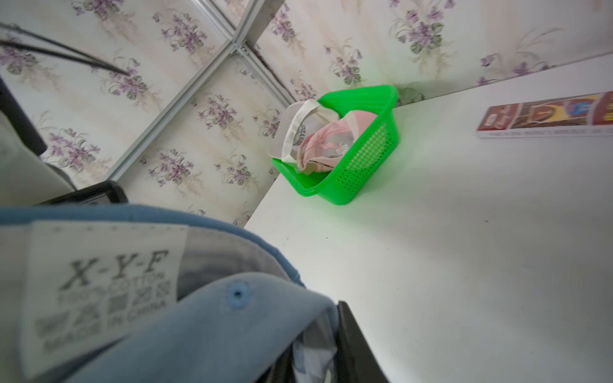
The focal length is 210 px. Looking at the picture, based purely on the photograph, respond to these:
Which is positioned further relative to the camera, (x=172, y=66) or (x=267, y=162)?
(x=267, y=162)

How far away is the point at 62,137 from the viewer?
22.08 inches

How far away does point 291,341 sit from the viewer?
0.223 ft

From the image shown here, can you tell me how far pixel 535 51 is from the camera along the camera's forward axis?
34.1 cm

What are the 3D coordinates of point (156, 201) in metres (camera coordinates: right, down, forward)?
(-0.483, 0.034, 0.683)

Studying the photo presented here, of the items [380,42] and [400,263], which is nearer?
[400,263]

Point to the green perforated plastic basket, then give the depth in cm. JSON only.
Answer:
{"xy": [371, 158], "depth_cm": 42.5}

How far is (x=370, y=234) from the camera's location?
1.215ft

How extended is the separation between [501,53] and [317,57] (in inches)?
16.80

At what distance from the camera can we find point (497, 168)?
0.289 metres

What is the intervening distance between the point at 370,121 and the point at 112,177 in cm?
71.1

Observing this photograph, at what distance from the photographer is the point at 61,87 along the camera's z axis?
55.1 cm

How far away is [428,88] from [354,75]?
0.199 m

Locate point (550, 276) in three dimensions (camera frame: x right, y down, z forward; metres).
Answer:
(0.227, 0.075, 0.201)

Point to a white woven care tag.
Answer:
(102, 282)

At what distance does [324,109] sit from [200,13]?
500 millimetres

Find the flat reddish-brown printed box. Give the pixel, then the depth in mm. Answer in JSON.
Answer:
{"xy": [543, 116], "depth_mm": 272}

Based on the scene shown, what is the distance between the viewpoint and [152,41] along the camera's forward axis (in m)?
0.637

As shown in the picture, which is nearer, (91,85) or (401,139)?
(401,139)

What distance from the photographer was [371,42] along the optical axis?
0.497 m
